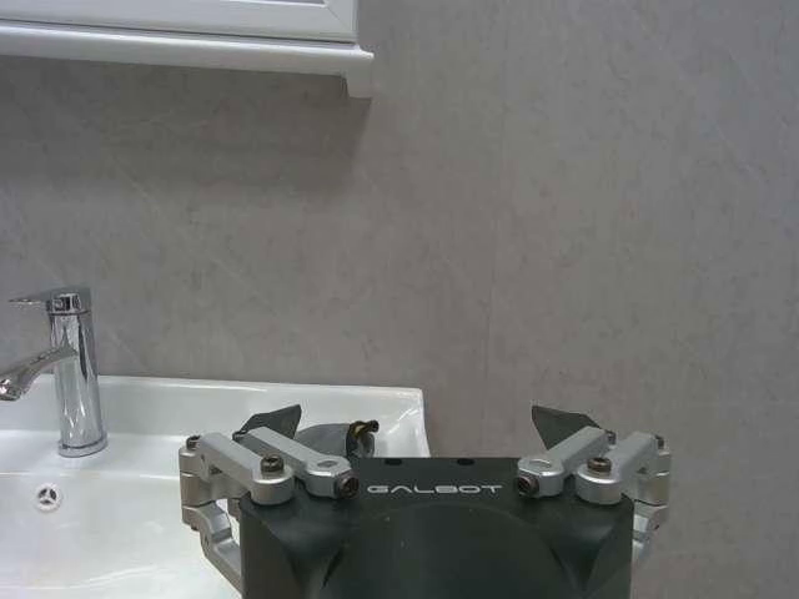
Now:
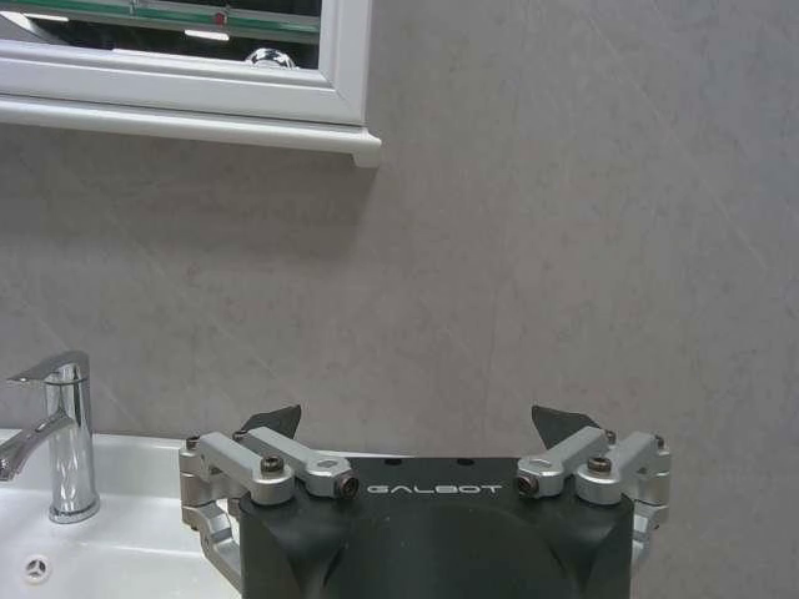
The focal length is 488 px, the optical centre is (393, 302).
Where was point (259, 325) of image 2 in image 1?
[258, 260]
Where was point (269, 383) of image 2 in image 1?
[270, 320]
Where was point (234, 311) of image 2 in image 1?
[233, 247]
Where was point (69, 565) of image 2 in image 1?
[80, 494]
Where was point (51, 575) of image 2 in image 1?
[62, 504]
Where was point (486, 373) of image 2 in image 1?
[487, 303]
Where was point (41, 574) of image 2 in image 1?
[52, 502]
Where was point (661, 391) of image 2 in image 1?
[662, 317]
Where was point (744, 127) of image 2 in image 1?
[739, 45]
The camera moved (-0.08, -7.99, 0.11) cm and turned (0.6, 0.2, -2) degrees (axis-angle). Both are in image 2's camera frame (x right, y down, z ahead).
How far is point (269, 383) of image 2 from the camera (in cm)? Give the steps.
Same point in image 1: (270, 320)
Lens distortion: small
Without the rotation = (270, 320) rotated by (-0.6, -0.2, 2) degrees = (267, 321)
Disparity in y = 321 - 383 = -62 px
Pixels from centre = 321 - 302 = 19 px
Depth = (focal length * move down - pixels from centre * move ahead) / disparity = (488 * (-7.99) - 19 * 0.11) / (-62) = (-3899.12 - 2.09) / (-62) = -3901.21 / (-62) = 62.9 cm
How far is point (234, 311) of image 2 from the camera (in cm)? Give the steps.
Same point in image 1: (233, 247)
Lens distortion: small
Without the rotation = (233, 247) rotated by (-0.6, -0.2, 2) degrees = (233, 247)
Disparity in y = 247 - 311 = -64 px
Pixels from centre = 247 - 302 = -55 px
Depth = (focal length * move down - pixels from centre * move ahead) / disparity = (488 * (-7.99) - (-55) * 0.11) / (-64) = (-3899.12 - (-6.05)) / (-64) = -3893.07 / (-64) = 60.8 cm
